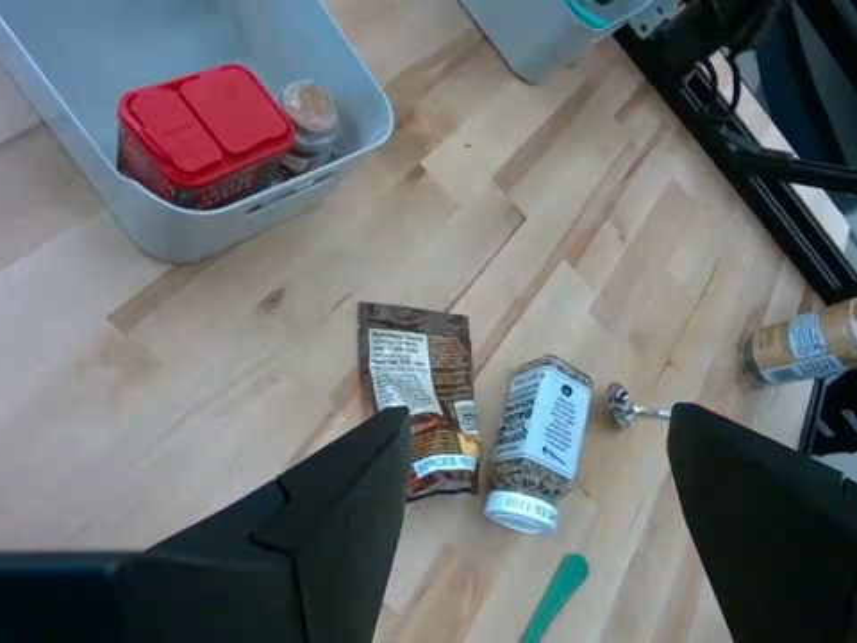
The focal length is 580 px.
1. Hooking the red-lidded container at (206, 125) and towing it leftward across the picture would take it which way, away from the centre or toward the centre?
Away from the centre
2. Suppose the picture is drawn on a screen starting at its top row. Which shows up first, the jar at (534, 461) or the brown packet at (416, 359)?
The brown packet
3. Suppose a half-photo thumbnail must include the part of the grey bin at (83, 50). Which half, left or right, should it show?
Left
